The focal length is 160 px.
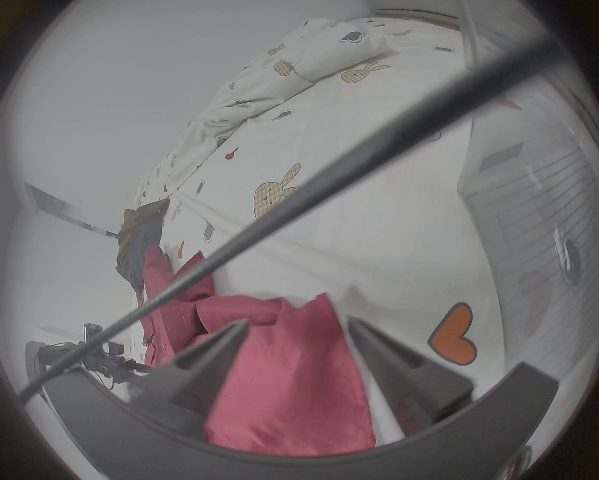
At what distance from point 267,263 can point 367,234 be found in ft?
0.342

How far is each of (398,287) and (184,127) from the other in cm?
121.0

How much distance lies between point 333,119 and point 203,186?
34.3 centimetres

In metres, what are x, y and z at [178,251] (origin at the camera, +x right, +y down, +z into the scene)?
(-0.299, 0.027, 0.346)

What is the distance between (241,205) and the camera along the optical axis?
0.755ft

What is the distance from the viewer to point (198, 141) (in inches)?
16.09

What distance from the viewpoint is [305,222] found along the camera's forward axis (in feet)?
0.522

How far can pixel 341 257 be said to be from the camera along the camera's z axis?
0.129 metres

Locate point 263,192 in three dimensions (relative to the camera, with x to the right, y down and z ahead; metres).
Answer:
(-0.048, -0.064, 0.211)

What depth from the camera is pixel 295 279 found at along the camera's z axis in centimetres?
14.7

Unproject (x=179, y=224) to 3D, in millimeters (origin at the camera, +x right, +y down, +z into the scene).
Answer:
(-340, -46, 397)

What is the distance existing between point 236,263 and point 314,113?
0.800 ft

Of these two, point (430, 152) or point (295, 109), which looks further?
point (295, 109)

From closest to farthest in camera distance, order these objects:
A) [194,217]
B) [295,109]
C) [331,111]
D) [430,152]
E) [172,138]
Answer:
[430,152], [331,111], [295,109], [194,217], [172,138]

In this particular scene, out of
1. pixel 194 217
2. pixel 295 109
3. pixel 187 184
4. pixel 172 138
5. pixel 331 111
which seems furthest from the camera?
pixel 172 138

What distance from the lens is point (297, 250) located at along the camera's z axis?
155 mm

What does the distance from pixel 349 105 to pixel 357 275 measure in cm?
21.4

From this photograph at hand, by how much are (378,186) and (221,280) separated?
0.219m

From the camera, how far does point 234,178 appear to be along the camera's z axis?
0.889 ft

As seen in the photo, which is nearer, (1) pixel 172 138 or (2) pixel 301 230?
(2) pixel 301 230

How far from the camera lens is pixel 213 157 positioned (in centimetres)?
39.5

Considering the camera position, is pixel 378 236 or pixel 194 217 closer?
pixel 378 236

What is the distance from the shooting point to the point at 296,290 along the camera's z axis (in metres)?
0.143
